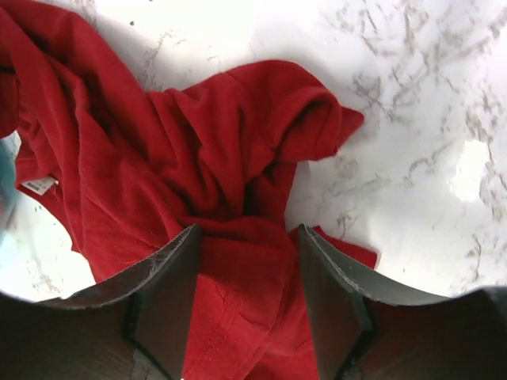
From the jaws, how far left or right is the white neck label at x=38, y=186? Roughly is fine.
Should be 0.20 m to the left.

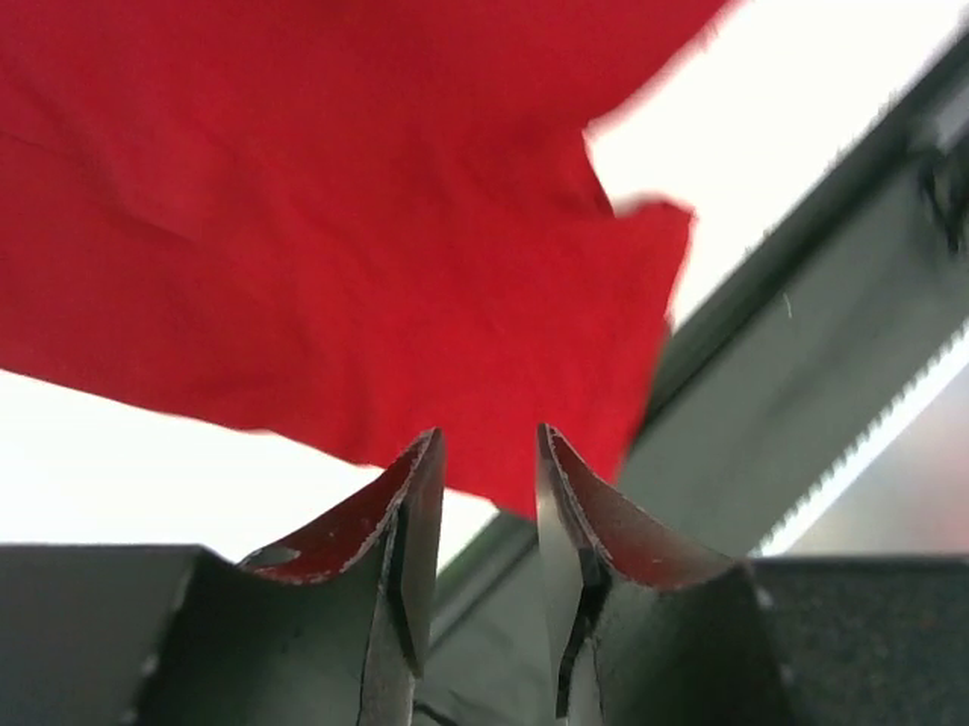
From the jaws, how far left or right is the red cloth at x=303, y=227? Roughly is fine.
Should be 0.08 m to the left.

